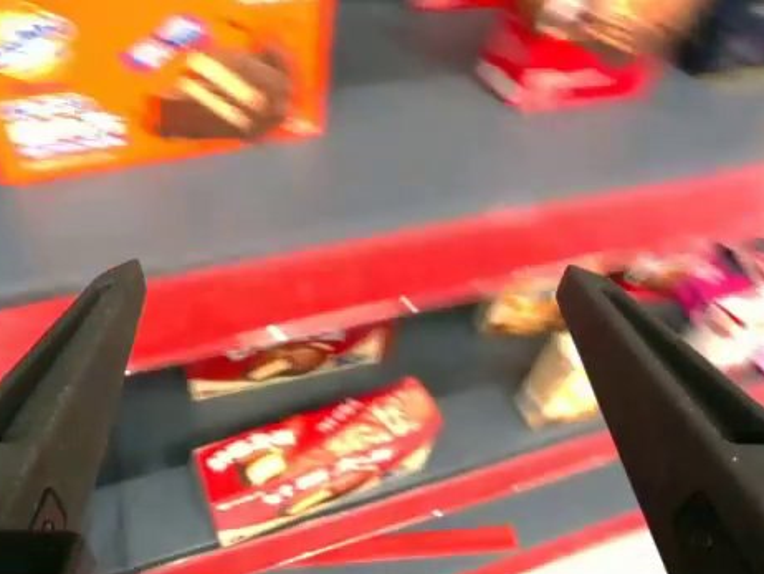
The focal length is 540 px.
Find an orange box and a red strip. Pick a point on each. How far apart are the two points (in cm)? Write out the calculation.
Orange box: pixel (108, 83), depth ~ 27.1 cm
Red strip: pixel (482, 540), depth ~ 65.3 cm
Difference in the image plane ~ 50.7 cm
Depth difference = 65.3 - 27.1 = 38.2 cm
Total distance = sqrt(difference in the image plane**2 + depth difference**2) = sqrt(50.7**2 + 38.2**2) = 63.5 cm
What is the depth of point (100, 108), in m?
0.280
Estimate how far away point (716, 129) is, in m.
0.365
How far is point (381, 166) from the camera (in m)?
0.329
